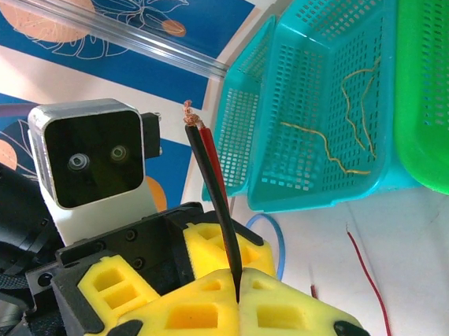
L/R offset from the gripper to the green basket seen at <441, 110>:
0.168 m right
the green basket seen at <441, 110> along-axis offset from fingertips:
0.183 m
